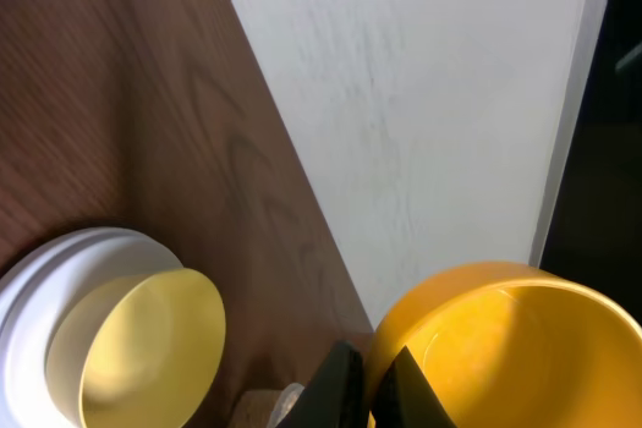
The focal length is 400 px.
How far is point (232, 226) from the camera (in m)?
0.457
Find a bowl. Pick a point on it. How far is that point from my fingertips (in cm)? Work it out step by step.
Where the fingertips would meet: pixel (368, 361), depth ≈ 9.5 cm
Bowl: pixel (140, 336), depth ≈ 29.4 cm
Ahead = object depth − fingertip depth = 29.4 − 9.5 = 19.9 cm
Right of the fingertips ≈ -17.2 cm
Down from the fingertips ≈ 5.3 cm
Distance = √(ahead² + right² + down²) = √(19.9² + (-17.2)² + 5.3²) = 26.8 cm
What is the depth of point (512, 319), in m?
0.124
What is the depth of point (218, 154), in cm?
42.1
